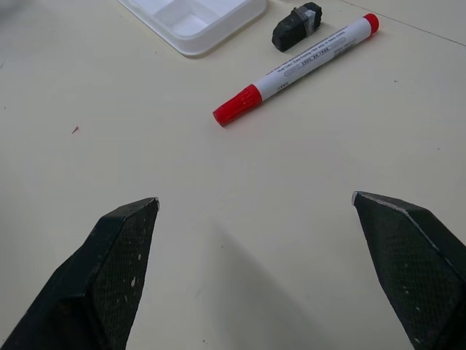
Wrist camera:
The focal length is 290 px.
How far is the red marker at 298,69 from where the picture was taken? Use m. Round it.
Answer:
0.19 meters
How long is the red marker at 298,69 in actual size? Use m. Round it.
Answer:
0.14 meters
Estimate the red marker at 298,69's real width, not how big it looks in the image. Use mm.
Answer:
15 millimeters
